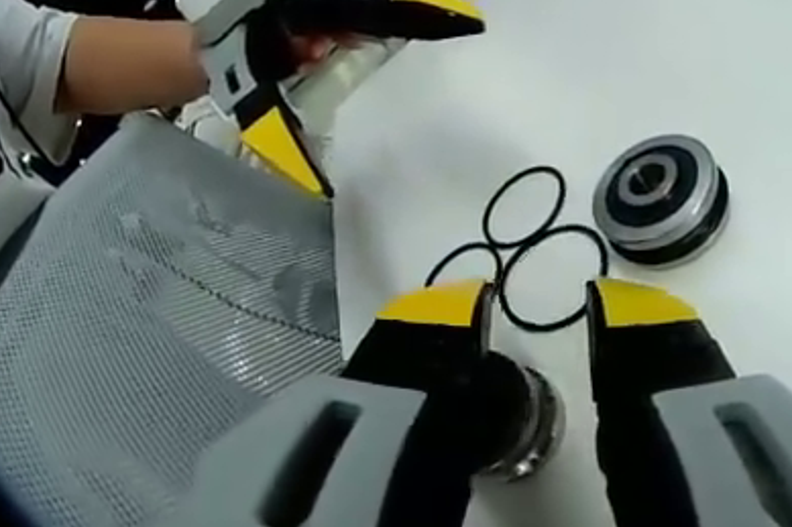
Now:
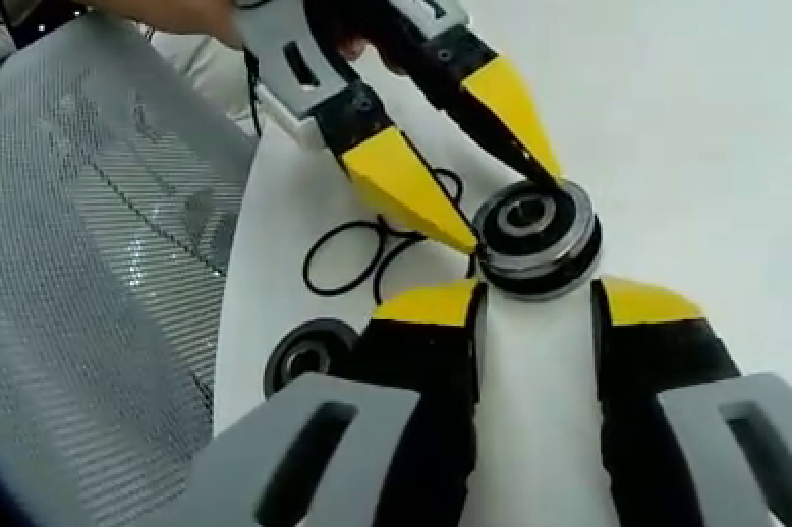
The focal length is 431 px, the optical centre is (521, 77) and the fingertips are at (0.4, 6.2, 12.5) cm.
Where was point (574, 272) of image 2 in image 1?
[707, 231]
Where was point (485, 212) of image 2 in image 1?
[604, 187]
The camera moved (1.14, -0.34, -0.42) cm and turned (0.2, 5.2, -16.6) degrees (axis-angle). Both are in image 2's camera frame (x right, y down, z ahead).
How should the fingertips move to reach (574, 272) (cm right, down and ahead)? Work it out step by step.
Match in image 1: (707, 231)
Lens distortion: too large to triangulate
Depth by eye ≈ 12.3 cm
Right of the camera ≈ 1.6 cm
Down from the camera ≈ 6.0 cm
From the fingertips = (right, down, depth) - fingertips = (1.6, 6.0, 12.3) - (0.4, 6.2, 12.5) = (1.2, -0.2, -0.2) cm
Would closing now pinch that exact spot? yes
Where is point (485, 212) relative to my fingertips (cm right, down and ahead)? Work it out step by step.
Match in image 1: (604, 187)
Lens distortion: too large to triangulate
Depth by eye ≈ 14.2 cm
Right of the camera ≈ -1.2 cm
Down from the camera ≈ 4.6 cm
From the fingertips = (right, down, depth) - fingertips = (-1.2, 4.6, 14.2) - (0.4, 6.2, 12.5) = (-1.6, -1.6, 1.7) cm
Would closing now pinch that exact spot? no
